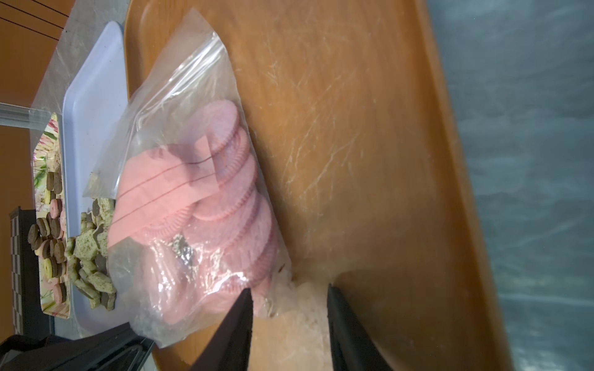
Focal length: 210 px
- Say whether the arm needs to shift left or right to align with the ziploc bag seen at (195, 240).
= left
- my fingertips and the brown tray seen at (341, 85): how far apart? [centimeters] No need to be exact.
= 9
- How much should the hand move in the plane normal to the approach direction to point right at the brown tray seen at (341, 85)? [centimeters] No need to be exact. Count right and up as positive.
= [2, 8]
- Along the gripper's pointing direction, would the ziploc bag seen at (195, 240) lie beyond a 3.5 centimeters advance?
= no
